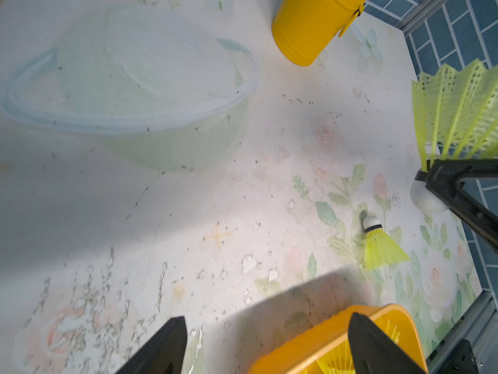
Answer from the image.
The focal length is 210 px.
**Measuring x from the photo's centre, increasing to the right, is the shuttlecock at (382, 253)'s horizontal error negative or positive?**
positive

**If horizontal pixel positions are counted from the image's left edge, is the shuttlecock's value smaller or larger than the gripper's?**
larger

